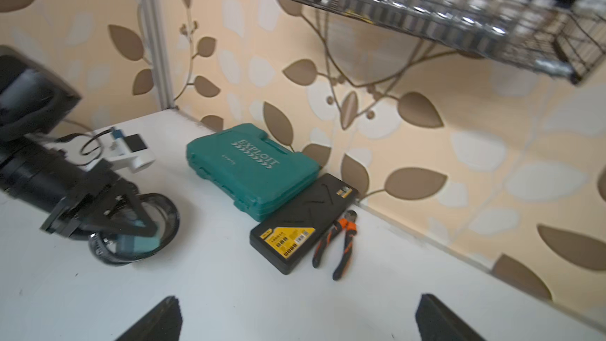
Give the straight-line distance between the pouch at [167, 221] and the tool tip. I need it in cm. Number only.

32.6

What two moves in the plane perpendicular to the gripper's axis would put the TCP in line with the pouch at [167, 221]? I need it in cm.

left 19.5, down 12.9

